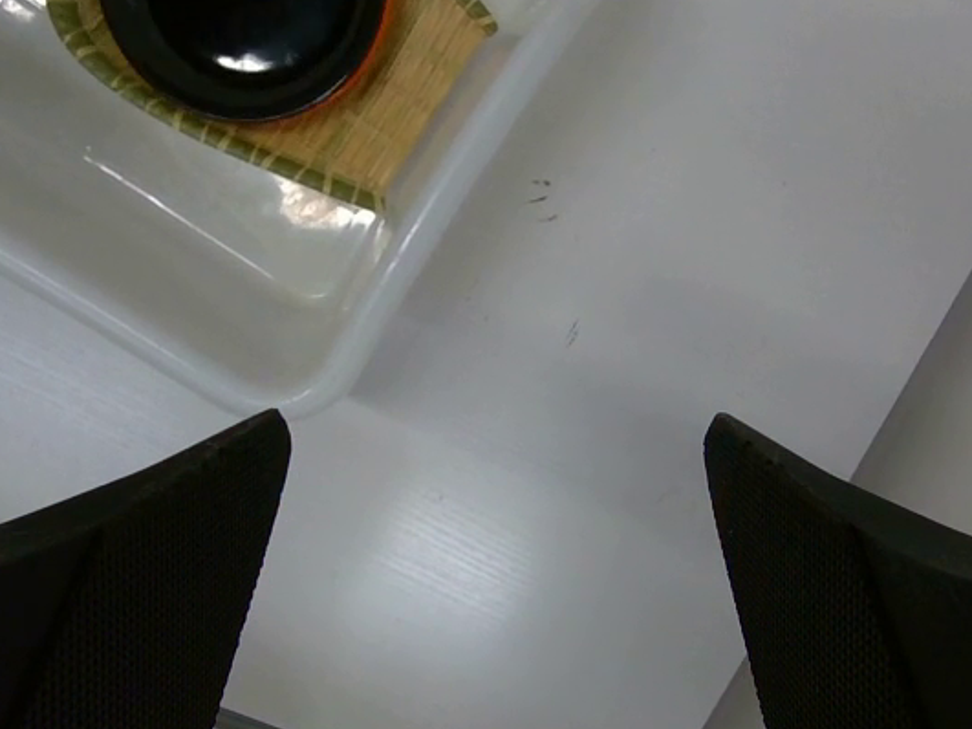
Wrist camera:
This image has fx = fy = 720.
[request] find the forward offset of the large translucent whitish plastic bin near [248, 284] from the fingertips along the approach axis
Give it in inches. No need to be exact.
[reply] 9 inches.
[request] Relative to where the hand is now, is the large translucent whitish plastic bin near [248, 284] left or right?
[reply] Left.
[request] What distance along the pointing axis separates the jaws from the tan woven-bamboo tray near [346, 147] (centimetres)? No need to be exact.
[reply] 26 centimetres along the approach axis.
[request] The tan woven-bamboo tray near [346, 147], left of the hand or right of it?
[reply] From what I can see, left.
